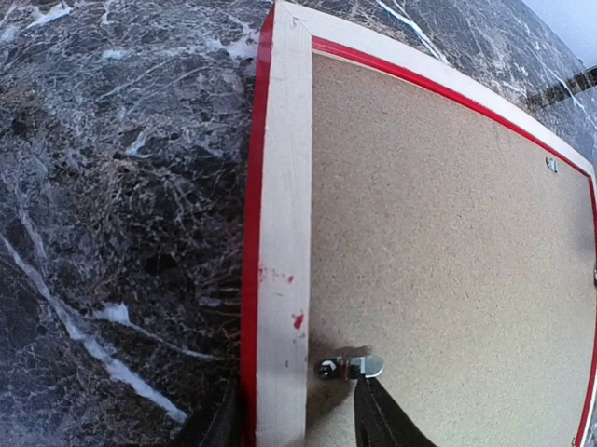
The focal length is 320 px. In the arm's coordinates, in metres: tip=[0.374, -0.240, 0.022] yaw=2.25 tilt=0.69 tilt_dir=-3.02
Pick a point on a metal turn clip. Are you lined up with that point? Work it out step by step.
Metal turn clip: at (350, 366)
Spot straight below the gripper: (298, 394)
Gap right in the picture: about 0.018 m
Gap up in the picture: about 0.008 m
Picture right, in the arm's axes = (cos(yaw), sin(yaw)) = (cos(2.25), sin(2.25)) = (-0.628, 0.778)
Picture up, in the arm's axes = (-sin(yaw), cos(yaw)) = (-0.778, -0.628)
Move = gap right * picture right + gap up * picture up = 0.018 * (-0.628, 0.778) + 0.008 * (-0.778, -0.628) = (-0.018, 0.009) m
Target = tip + move = (0.374, -0.240) + (-0.018, 0.009) = (0.356, -0.231) m
Length of the move = sqrt((-0.018)^2 + 0.009^2) = 0.02012 m
Lined up (within 0.02 m)? 0.02012 >= 0.02, so no
